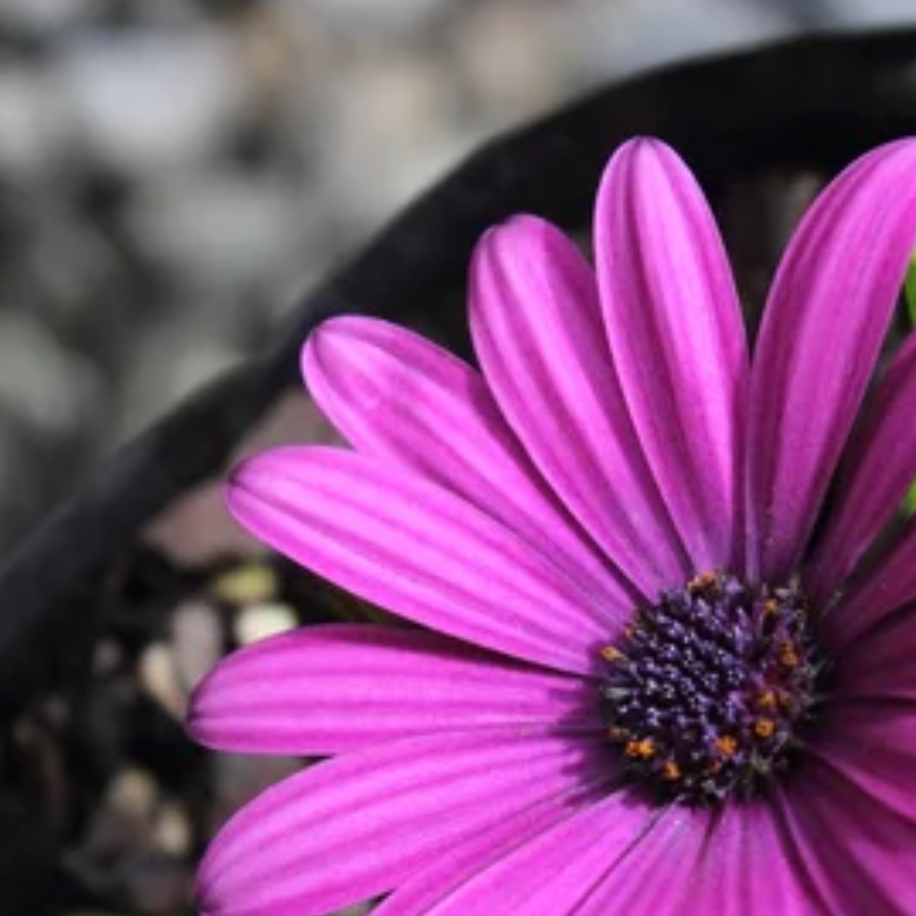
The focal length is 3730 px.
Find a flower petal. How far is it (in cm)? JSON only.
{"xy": [825, 338], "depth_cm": 22.1}
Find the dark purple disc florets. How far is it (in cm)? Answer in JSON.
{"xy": [709, 689], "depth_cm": 23.2}
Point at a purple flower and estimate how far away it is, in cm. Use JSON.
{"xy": [692, 672], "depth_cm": 23.7}
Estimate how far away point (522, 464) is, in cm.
23.3
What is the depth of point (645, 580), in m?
0.24
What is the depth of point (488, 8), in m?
0.43
